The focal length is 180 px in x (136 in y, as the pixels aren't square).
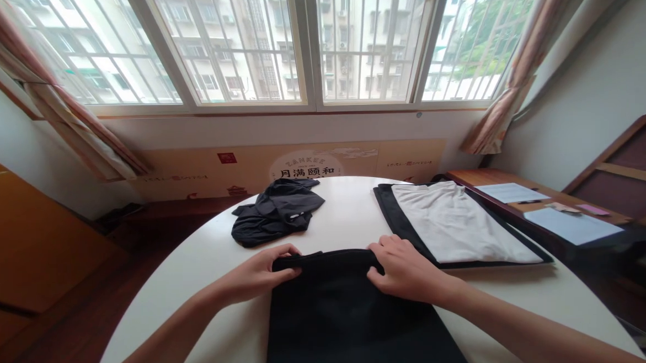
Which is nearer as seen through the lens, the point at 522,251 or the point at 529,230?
the point at 522,251

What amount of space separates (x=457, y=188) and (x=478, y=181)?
35.90 inches

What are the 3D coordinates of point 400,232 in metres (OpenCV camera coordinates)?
(0.171, 0.149, 0.374)

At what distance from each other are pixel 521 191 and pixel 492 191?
170 mm

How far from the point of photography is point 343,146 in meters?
1.338

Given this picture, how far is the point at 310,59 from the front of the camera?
1011mm

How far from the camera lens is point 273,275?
27.2 cm

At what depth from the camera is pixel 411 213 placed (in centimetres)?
43.2

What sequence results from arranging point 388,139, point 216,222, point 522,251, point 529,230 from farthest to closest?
point 388,139, point 529,230, point 216,222, point 522,251

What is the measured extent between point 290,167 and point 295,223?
39.87 inches

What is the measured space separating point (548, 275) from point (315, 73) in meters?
1.406

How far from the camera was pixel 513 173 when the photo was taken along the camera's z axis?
1.192 meters

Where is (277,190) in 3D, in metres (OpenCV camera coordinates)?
(-0.149, 0.039, 0.611)

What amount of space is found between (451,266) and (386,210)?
20.0 centimetres

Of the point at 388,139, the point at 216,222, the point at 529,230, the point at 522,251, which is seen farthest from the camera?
the point at 388,139

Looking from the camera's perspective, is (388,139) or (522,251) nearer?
(522,251)

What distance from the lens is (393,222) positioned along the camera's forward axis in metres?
0.410

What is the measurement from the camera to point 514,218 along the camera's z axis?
79.1cm

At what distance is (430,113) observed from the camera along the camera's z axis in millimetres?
1236

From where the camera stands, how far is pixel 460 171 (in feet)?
4.407

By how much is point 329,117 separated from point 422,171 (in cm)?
105.1

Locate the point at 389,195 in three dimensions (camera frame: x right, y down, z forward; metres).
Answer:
(0.204, 0.059, 0.525)
